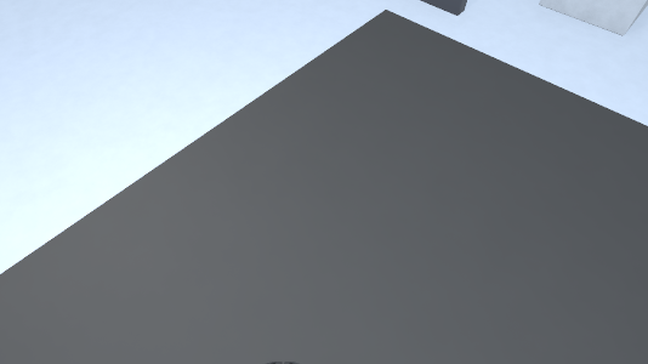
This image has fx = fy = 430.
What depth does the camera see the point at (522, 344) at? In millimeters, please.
Approximately 444 millimeters.

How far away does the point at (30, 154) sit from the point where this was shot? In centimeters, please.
Maybe 154.5 centimeters.

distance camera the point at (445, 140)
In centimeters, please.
The point at (445, 140) sits about 61.0 centimeters away.

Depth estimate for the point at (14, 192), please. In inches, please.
Somewhere near 56.8 inches.

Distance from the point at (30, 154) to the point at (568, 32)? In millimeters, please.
roughly 2388 millimeters

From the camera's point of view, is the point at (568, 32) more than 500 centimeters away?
No

